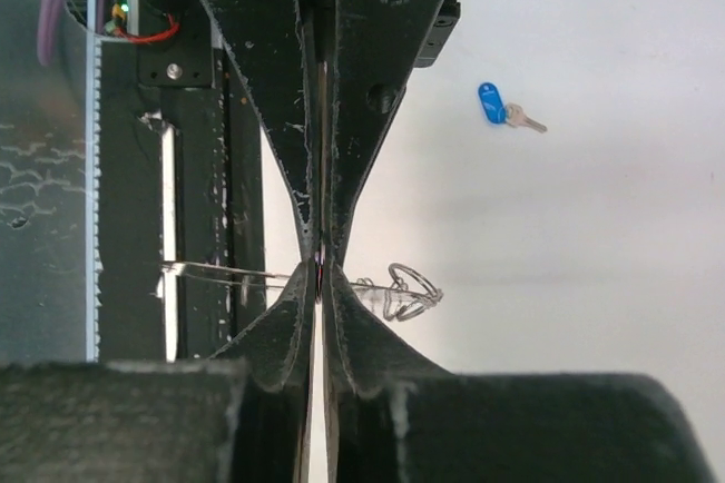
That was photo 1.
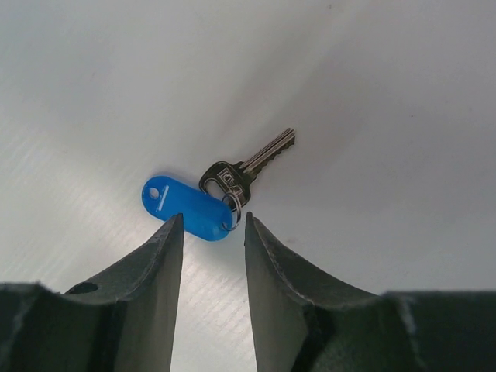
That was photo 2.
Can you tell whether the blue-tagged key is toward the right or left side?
Left.
